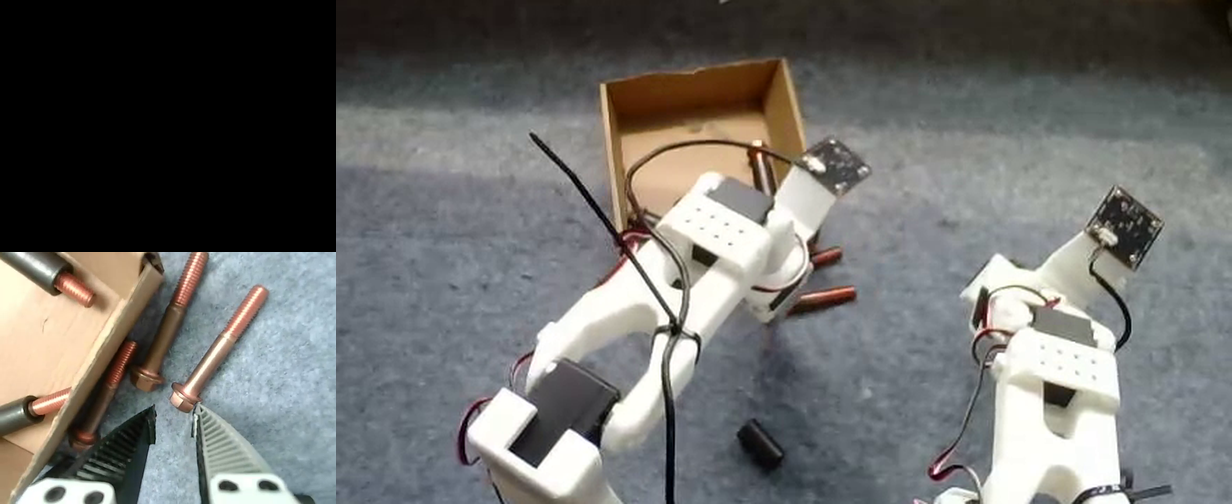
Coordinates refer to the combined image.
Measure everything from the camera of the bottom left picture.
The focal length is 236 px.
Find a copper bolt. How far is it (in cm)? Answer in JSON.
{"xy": [220, 346], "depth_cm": 12.3}
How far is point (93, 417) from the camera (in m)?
0.14
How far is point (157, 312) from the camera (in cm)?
12.9
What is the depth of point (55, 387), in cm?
14.4
